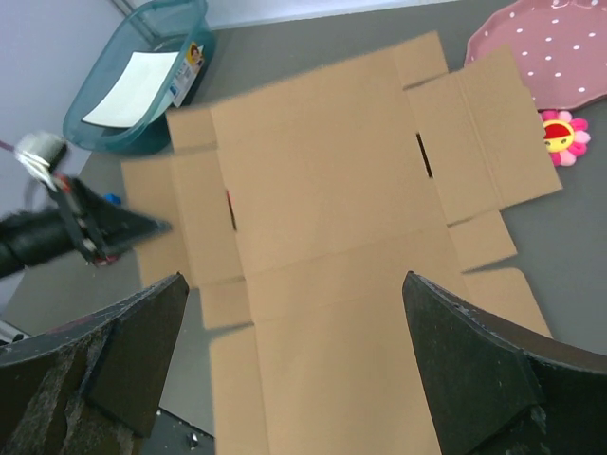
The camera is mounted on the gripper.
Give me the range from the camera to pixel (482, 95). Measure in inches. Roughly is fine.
17 inches
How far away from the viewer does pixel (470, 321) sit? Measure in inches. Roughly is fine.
4 inches
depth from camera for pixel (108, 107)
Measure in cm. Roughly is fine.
76 centimeters
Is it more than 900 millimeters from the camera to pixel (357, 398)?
No
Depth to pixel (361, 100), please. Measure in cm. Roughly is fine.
48 centimeters
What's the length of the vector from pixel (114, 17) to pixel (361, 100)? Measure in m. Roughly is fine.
0.71 meters
